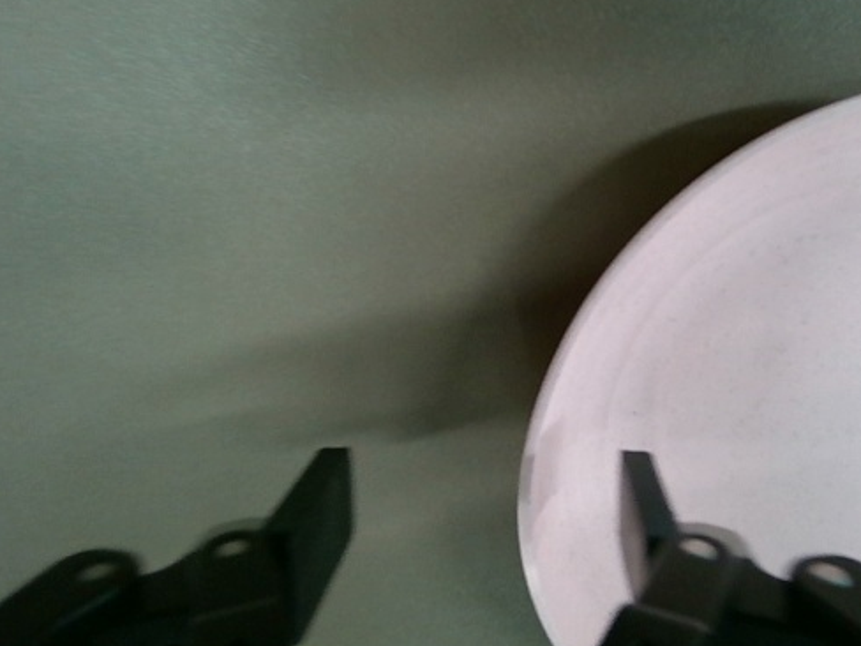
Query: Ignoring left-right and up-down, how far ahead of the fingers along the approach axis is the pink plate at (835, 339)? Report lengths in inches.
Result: 1.1
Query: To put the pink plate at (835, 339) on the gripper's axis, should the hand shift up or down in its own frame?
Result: up
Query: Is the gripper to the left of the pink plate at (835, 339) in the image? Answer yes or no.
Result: Yes
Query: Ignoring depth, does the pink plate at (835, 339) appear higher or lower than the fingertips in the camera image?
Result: Higher
